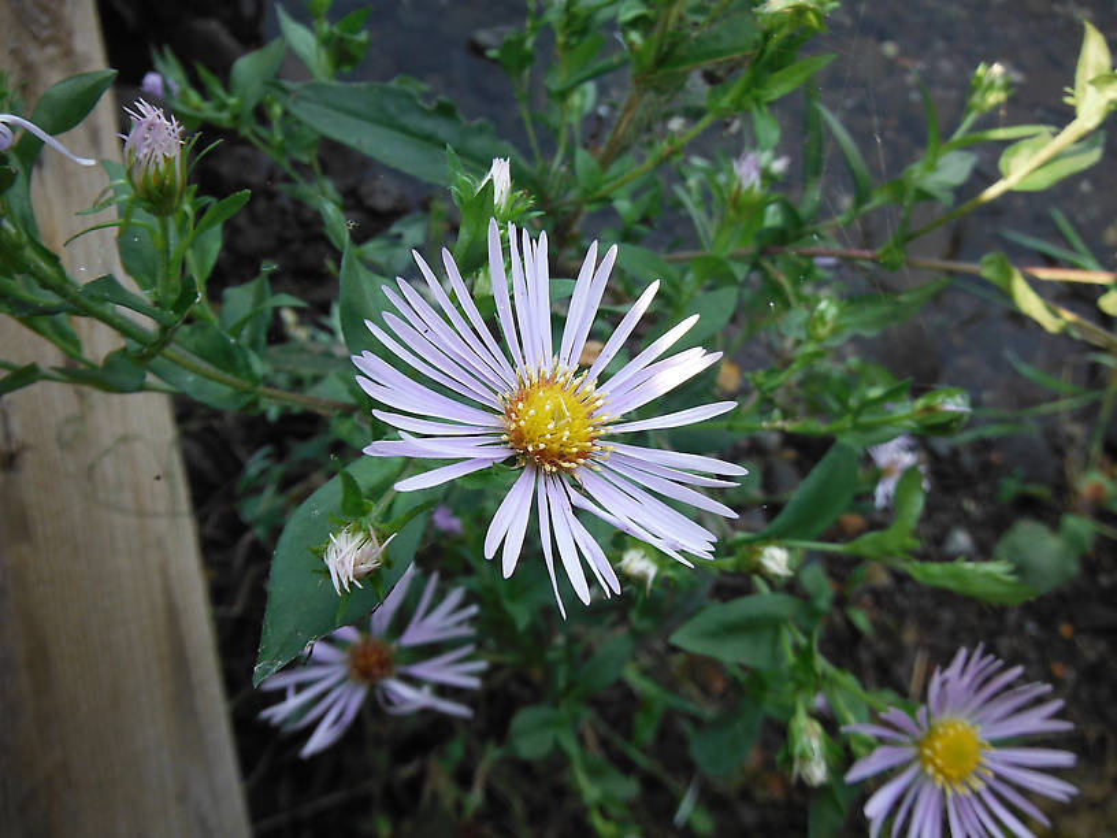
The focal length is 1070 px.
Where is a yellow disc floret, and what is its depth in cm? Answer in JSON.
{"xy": [555, 419], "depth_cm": 10.9}
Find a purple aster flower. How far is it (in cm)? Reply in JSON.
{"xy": [545, 412], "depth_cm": 10.9}
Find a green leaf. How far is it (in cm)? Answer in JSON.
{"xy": [394, 126], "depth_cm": 13.5}
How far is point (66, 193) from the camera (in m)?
0.139
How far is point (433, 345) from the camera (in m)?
0.103
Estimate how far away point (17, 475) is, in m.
0.137
